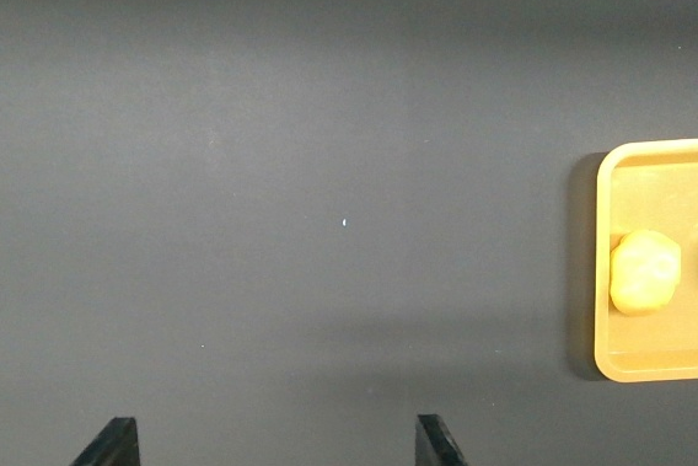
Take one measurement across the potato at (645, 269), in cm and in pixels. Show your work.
True span ≈ 8.9 cm
Edges: (645, 229), (645, 312)
Span in the image = 312 - 229 = 83 px
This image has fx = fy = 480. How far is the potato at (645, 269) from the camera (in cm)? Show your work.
Distance from the camera = focal length * true span / span in the image = 480 * 8.9 / 83 = 51.5 cm
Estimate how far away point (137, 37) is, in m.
0.52
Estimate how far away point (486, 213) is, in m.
0.54
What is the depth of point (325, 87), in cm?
52.0
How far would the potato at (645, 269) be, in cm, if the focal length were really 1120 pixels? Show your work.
Distance from the camera = focal length * true span / span in the image = 1120 * 8.9 / 83 = 120.1 cm
